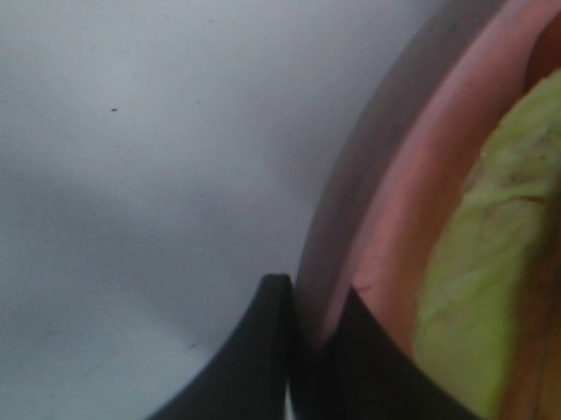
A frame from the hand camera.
Nearer to camera: pixel (89,59), or pixel (63,266)? Answer: Pixel (89,59).
Tell me the distance from the viewpoint to pixel (233,207). Answer: Roughly 234 millimetres.
Is the gap between the camera and pixel (278,196) smaller than 500 millimetres? True or false? Answer: True.
Find the depth of pixel (545,196). Answer: Roughly 100 millimetres.
What's the range from the camera to pixel (196,105)? Answer: Roughly 208 millimetres.
Could you estimate how far pixel (45,419) is from the camera? Answer: Roughly 245 millimetres.
